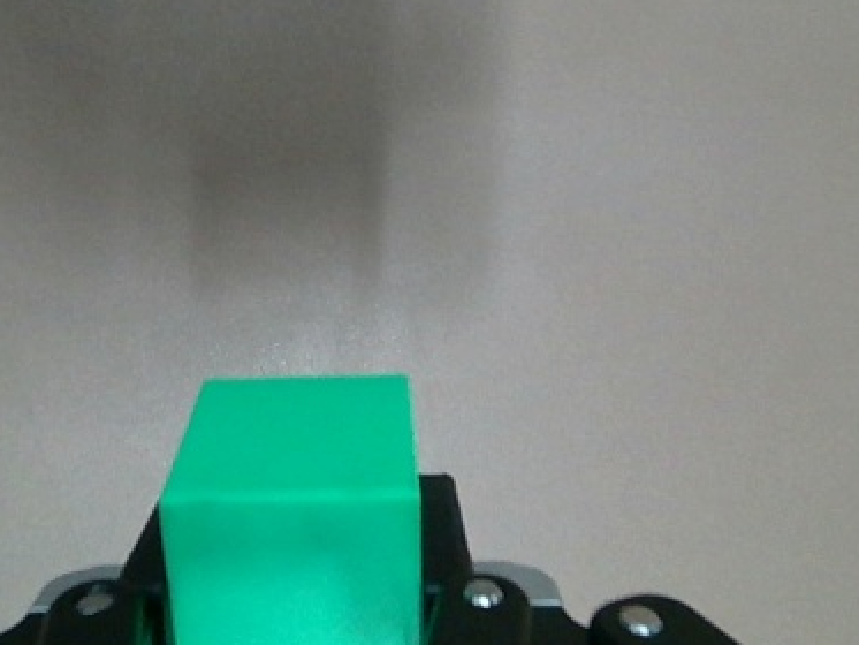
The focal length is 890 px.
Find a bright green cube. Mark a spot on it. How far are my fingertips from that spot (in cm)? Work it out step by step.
Where the fingertips would meet: pixel (311, 521), depth ≈ 16.4 cm
Bright green cube: pixel (289, 505), depth ≈ 11.7 cm
Forward = object depth - fingertip depth = 11.7 - 16.4 = -4.7 cm
Right of the fingertips ≈ 0.0 cm
Down from the fingertips ≈ -1.9 cm
Total distance = sqrt(forward^2 + right^2 + down^2) = sqrt((-4.7)^2 + 0.0^2 + (-1.9)^2) = 5.1 cm
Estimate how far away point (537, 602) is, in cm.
12.5
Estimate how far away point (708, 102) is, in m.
0.250
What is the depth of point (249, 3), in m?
0.237
